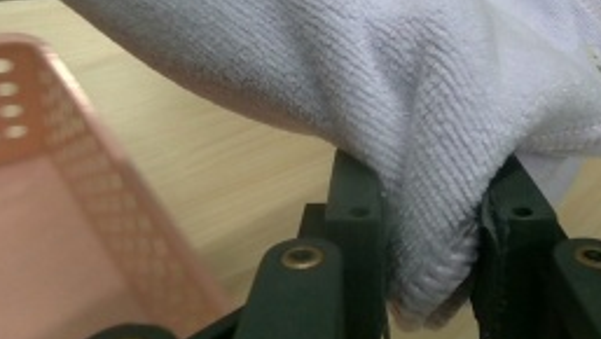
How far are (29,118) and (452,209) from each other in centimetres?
31.3

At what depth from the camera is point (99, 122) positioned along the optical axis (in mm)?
267

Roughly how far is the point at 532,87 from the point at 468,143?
0.017 metres

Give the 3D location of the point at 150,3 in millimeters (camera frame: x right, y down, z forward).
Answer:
(-26, -30, 94)

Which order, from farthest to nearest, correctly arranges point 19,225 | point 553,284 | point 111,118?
point 111,118, point 19,225, point 553,284

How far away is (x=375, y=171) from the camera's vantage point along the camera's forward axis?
9.1 centimetres

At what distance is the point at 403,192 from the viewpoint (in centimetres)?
8.9

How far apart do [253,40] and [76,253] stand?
253 millimetres

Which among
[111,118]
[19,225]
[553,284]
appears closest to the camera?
[553,284]

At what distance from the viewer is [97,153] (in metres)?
0.270

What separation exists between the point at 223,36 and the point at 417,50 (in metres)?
0.035

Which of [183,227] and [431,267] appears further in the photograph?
[183,227]

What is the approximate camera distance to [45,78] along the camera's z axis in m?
0.306

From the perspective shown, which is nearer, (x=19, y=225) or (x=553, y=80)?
(x=553, y=80)

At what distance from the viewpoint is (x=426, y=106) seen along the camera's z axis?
8.6cm

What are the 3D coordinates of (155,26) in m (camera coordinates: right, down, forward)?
(-0.026, -0.026, 0.096)

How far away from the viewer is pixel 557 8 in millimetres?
129

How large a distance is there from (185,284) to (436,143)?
166 millimetres

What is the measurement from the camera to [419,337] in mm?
308

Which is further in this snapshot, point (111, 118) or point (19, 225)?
point (111, 118)

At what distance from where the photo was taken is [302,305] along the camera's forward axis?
0.062 m

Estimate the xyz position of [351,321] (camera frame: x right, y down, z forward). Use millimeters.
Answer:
(8, 23, 79)

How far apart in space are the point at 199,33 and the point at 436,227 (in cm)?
5.4
